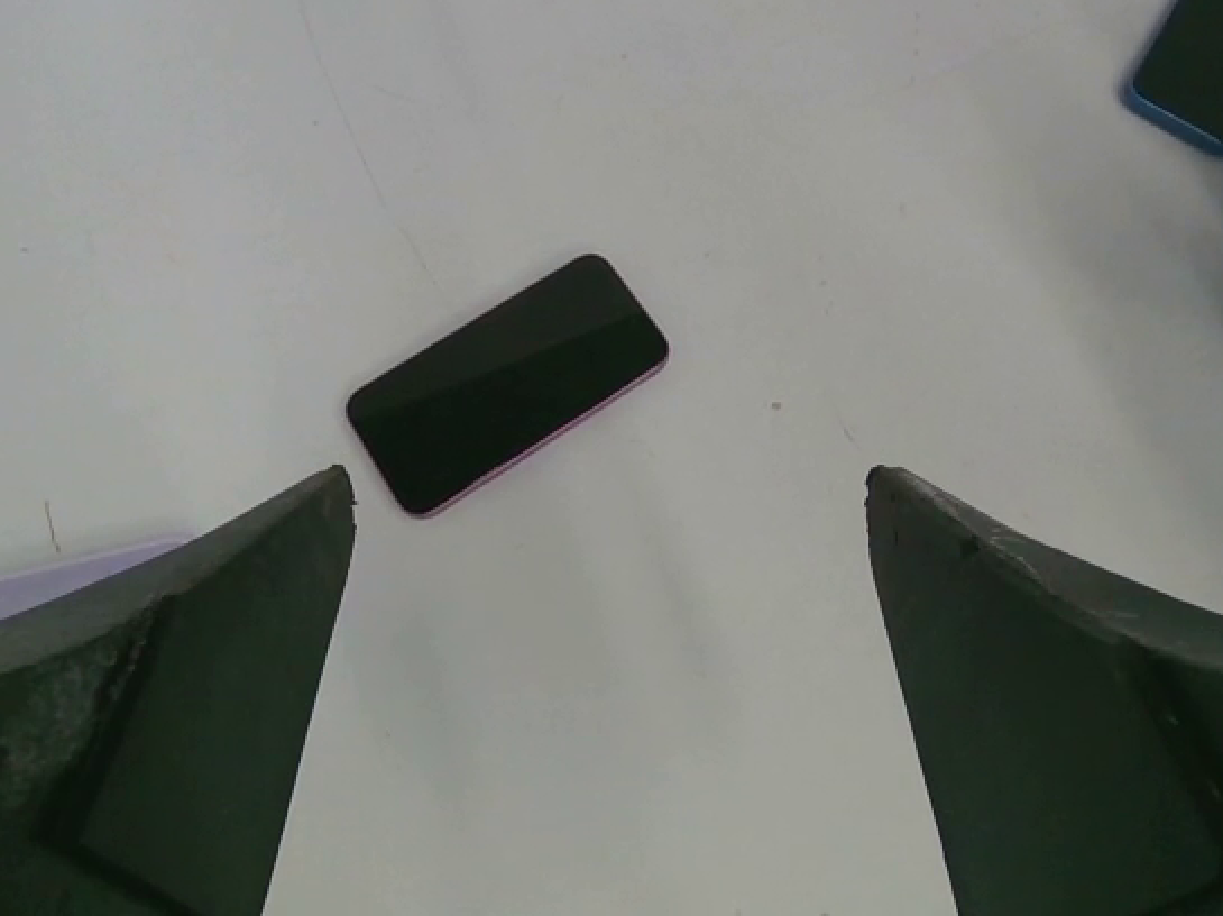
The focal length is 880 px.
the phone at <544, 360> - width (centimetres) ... 6.8
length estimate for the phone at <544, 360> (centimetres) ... 14.5
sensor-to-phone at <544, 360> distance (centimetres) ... 42.3
